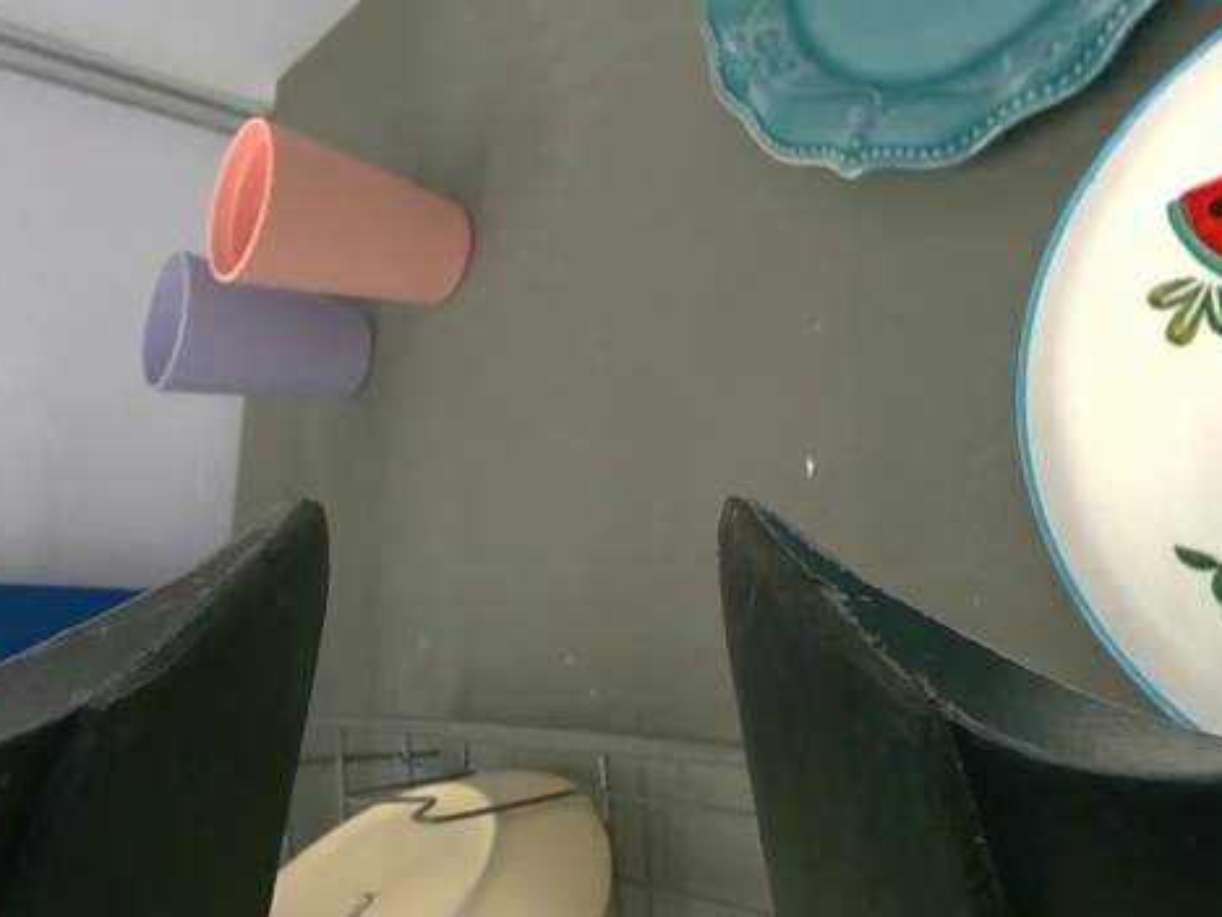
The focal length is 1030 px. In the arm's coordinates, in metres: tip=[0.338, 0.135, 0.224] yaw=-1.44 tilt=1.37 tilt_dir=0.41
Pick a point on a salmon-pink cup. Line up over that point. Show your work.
Salmon-pink cup: at (314, 220)
Spot straight below the gripper: (1140, 627)
Offset right in the picture ≈ -0.318 m
Offset up in the picture ≈ 0.227 m
Picture right, in the arm's axes = (cos(yaw), sin(yaw)) = (cos(-1.44), sin(-1.44)) = (0.130, -0.991)
Picture up, in the arm's axes = (-sin(yaw), cos(yaw)) = (0.991, 0.130)
Move = offset right * picture right + offset up * picture up = -0.318 * (0.130, -0.991) + 0.227 * (0.991, 0.130) = (0.184, 0.345) m
Target = tip + move = (0.338, 0.135) + (0.184, 0.345) = (0.522, 0.480) m
Length of the move = sqrt(0.184^2 + 0.345^2) = 0.391 m
Lined up before moving (within 0.02 m)? 0.391 >= 0.02, so no
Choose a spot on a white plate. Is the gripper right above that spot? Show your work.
White plate: at (481, 910)
Spot straight below the gripper: (1140, 627)
Offset right in the picture ≈ -0.192 m
Offset up in the picture ≈ -0.078 m
Picture right, in the arm's axes = (cos(yaw), sin(yaw)) = (cos(-1.44), sin(-1.44)) = (0.130, -0.991)
Picture up, in the arm's axes = (-sin(yaw), cos(yaw)) = (0.991, 0.130)
Move = offset right * picture right + offset up * picture up = -0.192 * (0.130, -0.991) + (-0.078) * (0.991, 0.130) = (-0.102, 0.180) m
Target = tip + move = (0.338, 0.135) + (-0.102, 0.180) = (0.236, 0.315) m
Length of the move = sqrt((-0.102)^2 + 0.180^2) = 0.207 m
Lined up (within 0.02 m)? 0.207 >= 0.02, so no
